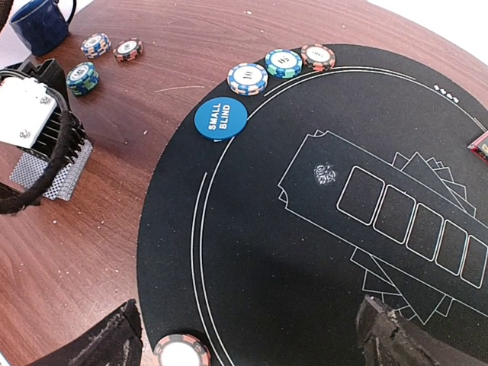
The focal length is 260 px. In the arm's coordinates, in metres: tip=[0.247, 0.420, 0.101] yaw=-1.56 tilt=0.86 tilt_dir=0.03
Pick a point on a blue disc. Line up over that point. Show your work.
Blue disc: at (221, 117)
Spot straight below the gripper: (255, 309)
Gap right in the image ≈ -0.028 m
Gap up in the image ≈ 0.162 m
Image right, in the arm's axes = (cos(yaw), sin(yaw)) = (cos(-1.56), sin(-1.56)) = (0.011, -1.000)
Image up, in the arm's axes = (-sin(yaw), cos(yaw)) = (1.000, 0.011)
Move = gap right * image right + gap up * image up = -0.028 * (0.011, -1.000) + 0.162 * (1.000, 0.011) = (0.162, 0.030) m
Target = tip + move = (0.247, 0.420) + (0.162, 0.030) = (0.409, 0.450) m
Distance to move = sqrt(0.162^2 + 0.030^2) = 0.165 m
Already lined up (within 0.02 m)? 0.165 >= 0.02, so no
